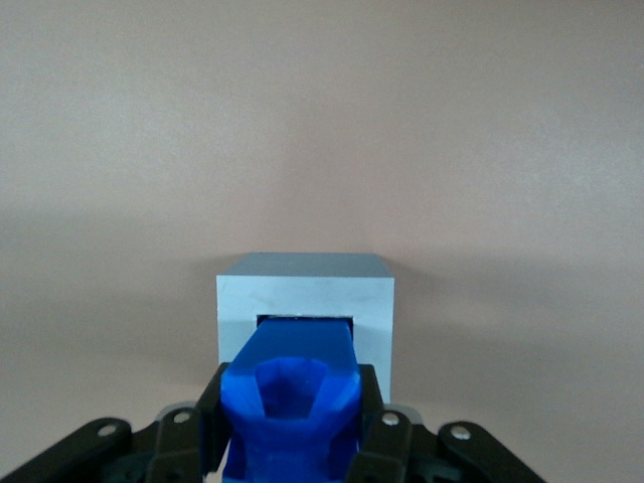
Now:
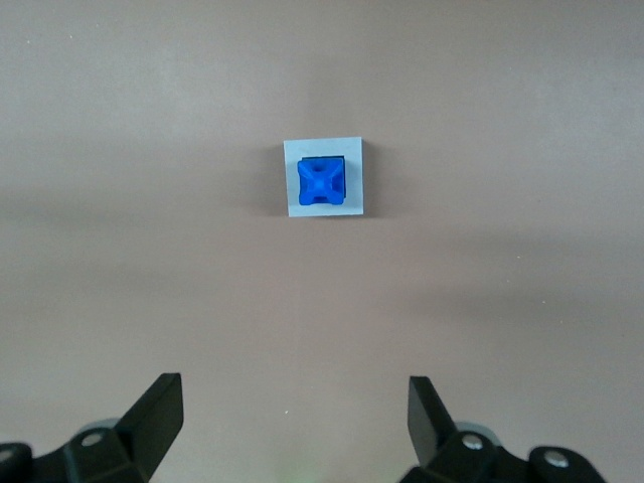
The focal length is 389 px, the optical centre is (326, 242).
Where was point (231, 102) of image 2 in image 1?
[134, 167]
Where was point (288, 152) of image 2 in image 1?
[225, 299]
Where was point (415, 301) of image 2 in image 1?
out of view
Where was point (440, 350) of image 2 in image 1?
out of view
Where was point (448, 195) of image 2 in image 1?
[531, 367]
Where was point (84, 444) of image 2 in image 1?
on the gripper
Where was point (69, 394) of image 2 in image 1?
out of view
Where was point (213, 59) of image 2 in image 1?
[104, 86]
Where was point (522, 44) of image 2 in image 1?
out of view
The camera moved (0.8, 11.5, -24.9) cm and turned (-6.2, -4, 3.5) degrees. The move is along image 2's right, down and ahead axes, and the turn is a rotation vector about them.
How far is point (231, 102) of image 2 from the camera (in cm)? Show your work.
Same point in image 1: (134, 167)
Lens distortion: small
Without the rotation = (134, 167) rotated by (6.2, 4, -3.5) degrees = (157, 137)
Disparity in x = 157 - 231 = -74 px
Pixels from centre = 157 - 326 = -169 px
Depth = (focal length * move right - pixels from centre * move ahead) / disparity = (389 * 0.8 - (-169) * (-24.9)) / (-74) = (311.2 - 4208.1) / (-74) = -3896.9 / (-74) = 52.7 cm
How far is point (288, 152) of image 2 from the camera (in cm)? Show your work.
Same point in image 1: (225, 299)
Lens distortion: small
Without the rotation = (225, 299) rotated by (6.2, 4, -3.5) degrees = (257, 261)
Disparity in y = 261 - 152 = 109 px
Pixels from centre = 261 - 242 = 19 px
Depth = (focal length * move down - pixels from centre * move ahead) / disparity = (389 * 11.5 - 19 * (-24.9)) / 109 = (4473.5 - (-473.1)) / 109 = 4946.6 / 109 = 45.4 cm
